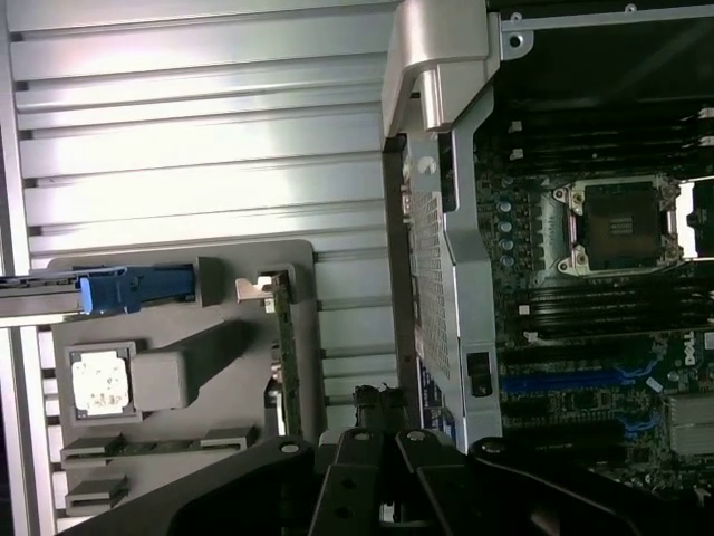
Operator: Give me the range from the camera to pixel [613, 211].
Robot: about 33.7 cm
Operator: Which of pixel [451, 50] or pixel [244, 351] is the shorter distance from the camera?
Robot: pixel [451, 50]
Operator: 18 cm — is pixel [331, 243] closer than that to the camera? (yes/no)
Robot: no
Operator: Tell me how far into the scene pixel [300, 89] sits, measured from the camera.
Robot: about 35.5 cm
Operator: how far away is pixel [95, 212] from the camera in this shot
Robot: about 36.2 cm
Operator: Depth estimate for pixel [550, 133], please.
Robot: about 33.4 cm
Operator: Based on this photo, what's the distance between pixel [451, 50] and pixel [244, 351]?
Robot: about 26.7 cm
